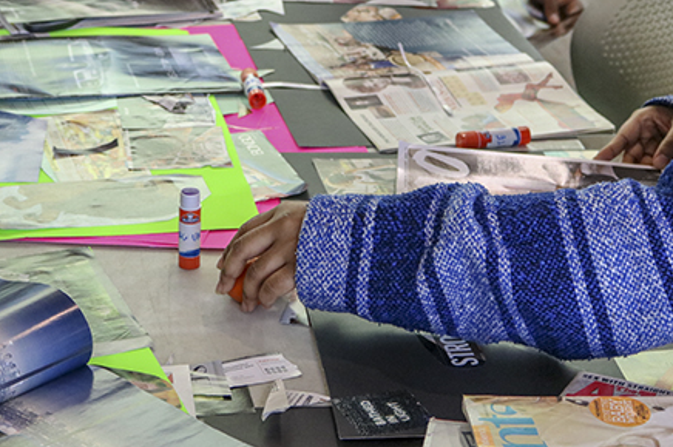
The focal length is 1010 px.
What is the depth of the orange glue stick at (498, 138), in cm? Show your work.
Opposite edges: (455, 141), (531, 136)
Physical size ≈ 9.9 cm
Apparent size = √((531 − 455)² + (141 − 136)²) = 76 px
Depth = focal length × physical size ÷ apparent size = 1010 × 9.9 ÷ 76 = 131.6 cm
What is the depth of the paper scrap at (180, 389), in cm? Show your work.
Opposite edges: (169, 365), (195, 417)
Physical size ≈ 5.0 cm
Apparent size = √((195 − 169)² + (417 − 365)²) = 58 px
Depth = focal length × physical size ÷ apparent size = 1010 × 5.0 ÷ 58 = 87.1 cm
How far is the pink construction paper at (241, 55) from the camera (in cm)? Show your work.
Opposite edges: (188, 27), (325, 152)
Physical size ≈ 24.6 cm
Apparent size = √((325 − 188)² + (152 − 27)²) = 185 px
Depth = focal length × physical size ÷ apparent size = 1010 × 24.6 ÷ 185 = 134.3 cm
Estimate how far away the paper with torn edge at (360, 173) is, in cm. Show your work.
Opposite edges: (318, 175), (397, 175)
Physical size ≈ 9.5 cm
Apparent size = 397 − 318 = 79 px
Depth = focal length × physical size ÷ apparent size = 1010 × 9.5 ÷ 79 = 121.5 cm
